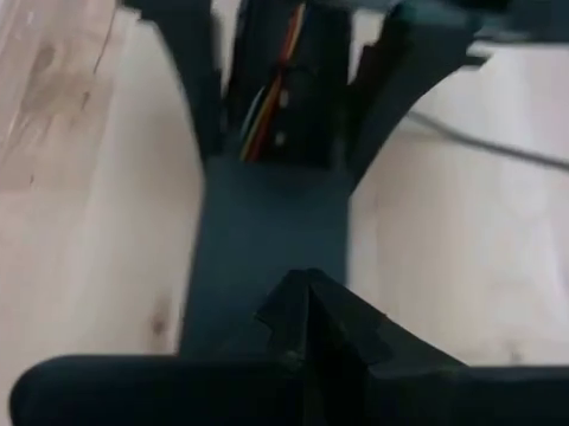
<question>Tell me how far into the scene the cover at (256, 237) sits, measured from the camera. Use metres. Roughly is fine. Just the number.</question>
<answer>0.12</answer>
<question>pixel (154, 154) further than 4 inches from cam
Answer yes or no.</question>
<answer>Yes</answer>
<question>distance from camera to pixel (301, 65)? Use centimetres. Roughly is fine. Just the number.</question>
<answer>13</answer>
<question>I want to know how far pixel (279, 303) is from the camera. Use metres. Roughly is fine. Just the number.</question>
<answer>0.08</answer>
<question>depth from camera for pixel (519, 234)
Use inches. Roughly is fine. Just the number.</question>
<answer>7</answer>
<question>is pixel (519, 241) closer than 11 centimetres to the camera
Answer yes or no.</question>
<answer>No</answer>
